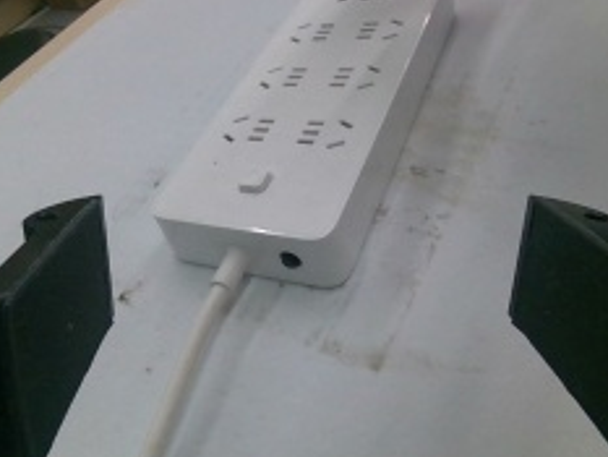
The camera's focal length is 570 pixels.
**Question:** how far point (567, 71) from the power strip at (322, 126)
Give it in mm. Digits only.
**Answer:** 131

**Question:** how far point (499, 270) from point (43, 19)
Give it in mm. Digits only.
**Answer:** 3249

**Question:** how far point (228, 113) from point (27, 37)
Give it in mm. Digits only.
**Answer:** 1147

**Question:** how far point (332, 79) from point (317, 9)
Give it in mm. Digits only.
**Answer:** 84

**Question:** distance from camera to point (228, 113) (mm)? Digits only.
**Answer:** 279

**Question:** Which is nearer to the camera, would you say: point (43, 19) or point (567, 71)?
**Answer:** point (567, 71)

